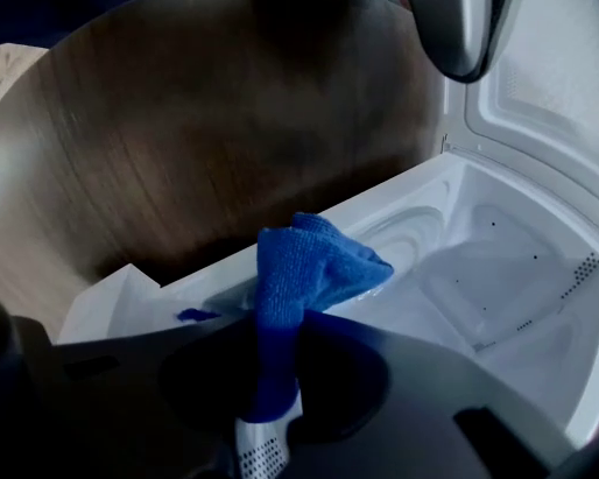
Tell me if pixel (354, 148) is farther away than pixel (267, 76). yes
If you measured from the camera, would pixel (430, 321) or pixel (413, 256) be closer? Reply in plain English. Pixel (413, 256) is closest.
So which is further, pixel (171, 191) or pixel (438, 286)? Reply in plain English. Farther: pixel (438, 286)
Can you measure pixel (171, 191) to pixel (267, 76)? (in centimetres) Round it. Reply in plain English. About 10 cm, straight-line.
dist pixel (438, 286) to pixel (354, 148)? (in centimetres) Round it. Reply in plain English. About 31 cm.
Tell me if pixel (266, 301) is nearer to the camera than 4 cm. no
